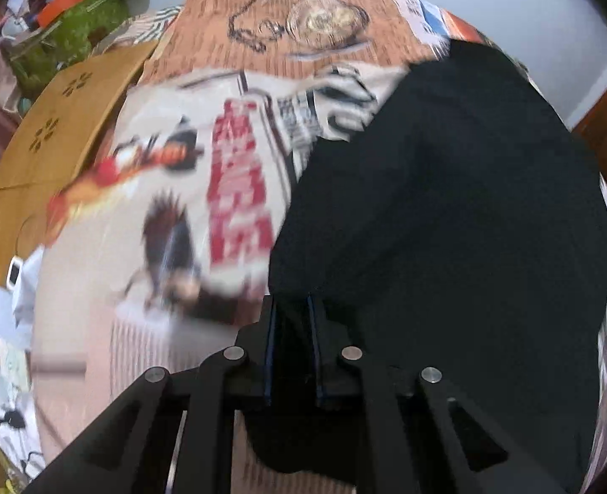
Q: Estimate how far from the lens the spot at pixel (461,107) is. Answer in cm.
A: 15.8
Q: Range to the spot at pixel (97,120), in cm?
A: 25.8
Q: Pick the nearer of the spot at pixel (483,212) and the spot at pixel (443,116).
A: spot at pixel (483,212)
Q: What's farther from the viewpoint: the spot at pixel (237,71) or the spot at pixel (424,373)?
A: spot at pixel (237,71)
